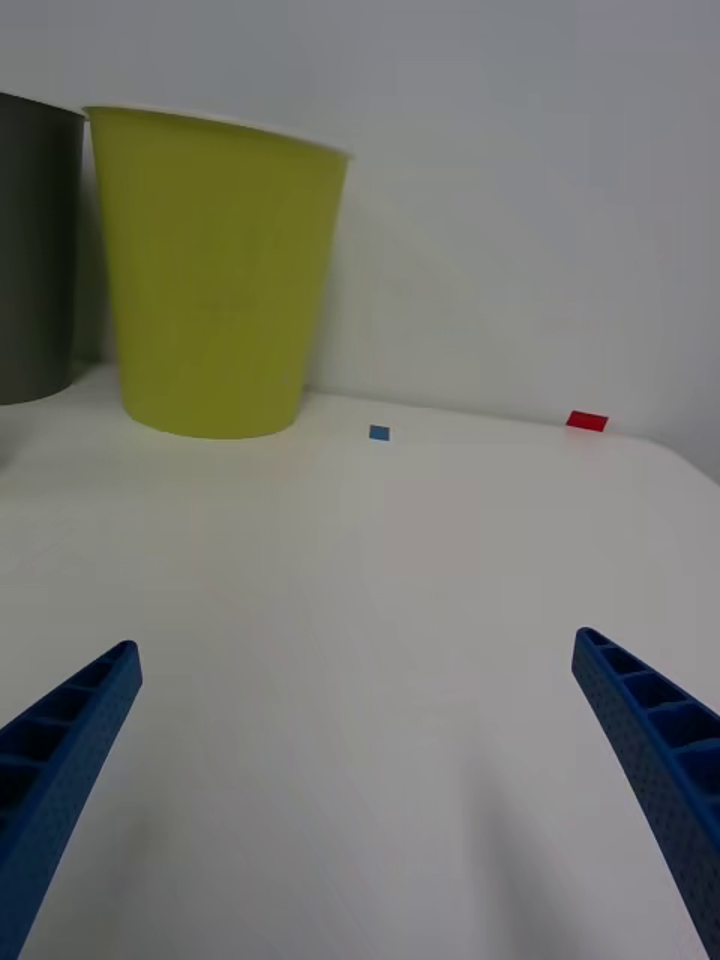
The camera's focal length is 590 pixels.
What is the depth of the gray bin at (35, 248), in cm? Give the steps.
Physical span ≈ 22.5 cm
Edge pixels: (41, 396), (42, 104)
Span in pixels = √((42 - 41)² + (396 - 104)²) = 292 px
Depth = focal length · physical span / span in pixels = 590 · 22.5 / 292 = 45.5 cm
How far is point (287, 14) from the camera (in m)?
0.497
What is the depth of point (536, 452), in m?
0.578
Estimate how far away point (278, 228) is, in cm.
42.6
